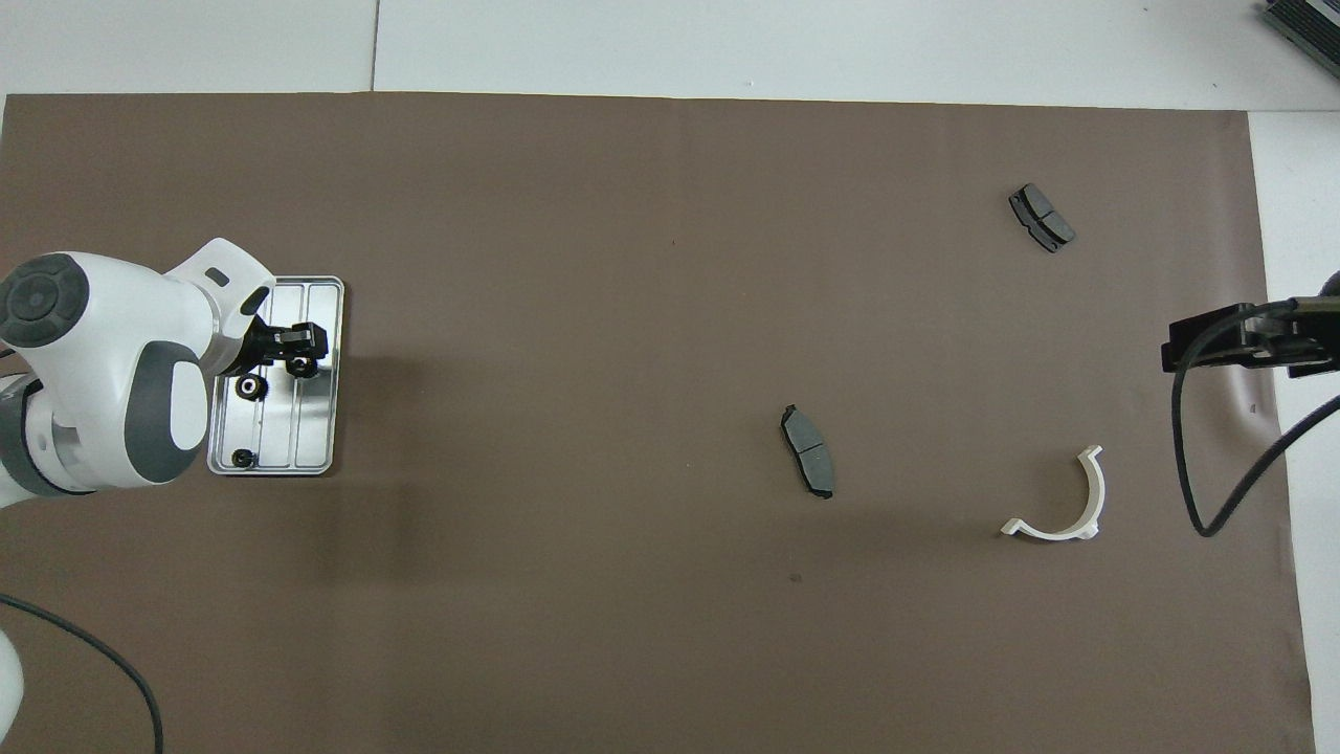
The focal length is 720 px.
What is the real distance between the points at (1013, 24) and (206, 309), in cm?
101.7
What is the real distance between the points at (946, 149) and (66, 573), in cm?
118.6
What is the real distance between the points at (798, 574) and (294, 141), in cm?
83.6
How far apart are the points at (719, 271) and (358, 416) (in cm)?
47.3
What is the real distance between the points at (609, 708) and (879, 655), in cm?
32.1
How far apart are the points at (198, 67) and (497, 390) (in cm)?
58.5
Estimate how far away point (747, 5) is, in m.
0.960
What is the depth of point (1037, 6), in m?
0.962
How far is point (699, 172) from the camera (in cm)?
92.2
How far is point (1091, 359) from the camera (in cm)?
89.0
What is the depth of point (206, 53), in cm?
93.9
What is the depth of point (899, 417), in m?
0.880
